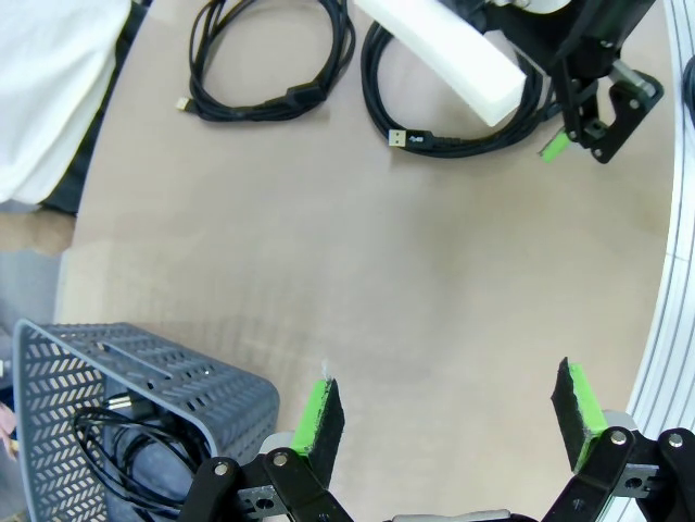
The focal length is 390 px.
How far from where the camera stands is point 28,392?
25.9 centimetres

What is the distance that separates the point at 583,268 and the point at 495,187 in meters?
0.099

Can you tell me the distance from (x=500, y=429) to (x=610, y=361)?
111 millimetres

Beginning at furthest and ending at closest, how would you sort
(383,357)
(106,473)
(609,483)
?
1. (106,473)
2. (383,357)
3. (609,483)

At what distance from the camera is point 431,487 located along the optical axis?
30.0 cm

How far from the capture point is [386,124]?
0.999ft

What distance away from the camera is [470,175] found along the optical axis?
301 mm

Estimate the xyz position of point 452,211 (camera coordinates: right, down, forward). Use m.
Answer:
(0.083, -0.044, 0.304)

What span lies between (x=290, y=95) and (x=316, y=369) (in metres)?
0.229

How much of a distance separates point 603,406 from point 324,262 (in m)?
0.272

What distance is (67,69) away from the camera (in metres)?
0.310

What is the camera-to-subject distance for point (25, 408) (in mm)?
255

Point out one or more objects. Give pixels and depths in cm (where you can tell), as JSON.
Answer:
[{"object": "bare table", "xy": [380, 273], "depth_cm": 31.4}, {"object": "stored cable", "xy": [114, 440]}]

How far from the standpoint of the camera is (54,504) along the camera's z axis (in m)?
0.283

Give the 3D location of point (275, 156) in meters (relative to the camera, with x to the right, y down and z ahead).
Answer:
(-0.065, -0.098, 0.336)

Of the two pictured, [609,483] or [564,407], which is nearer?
[609,483]

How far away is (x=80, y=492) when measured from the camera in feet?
1.064

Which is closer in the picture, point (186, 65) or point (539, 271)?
point (539, 271)
